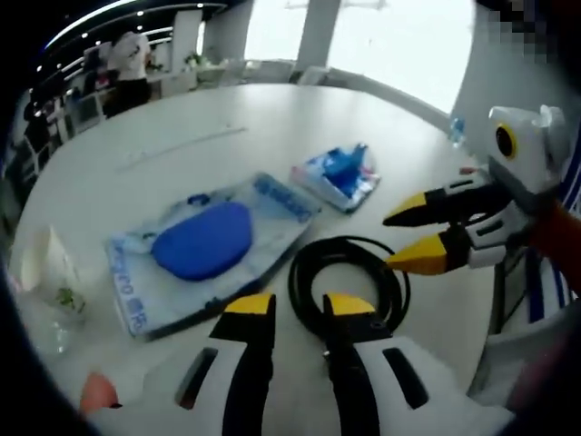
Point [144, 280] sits 12 cm from the camera.
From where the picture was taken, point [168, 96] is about 189 cm away.
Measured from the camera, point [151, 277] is 12 cm away.
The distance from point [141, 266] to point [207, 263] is 7 cm.
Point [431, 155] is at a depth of 53 cm.
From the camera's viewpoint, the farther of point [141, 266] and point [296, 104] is point [296, 104].
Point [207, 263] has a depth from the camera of 14 cm.
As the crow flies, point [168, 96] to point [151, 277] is 299 cm.
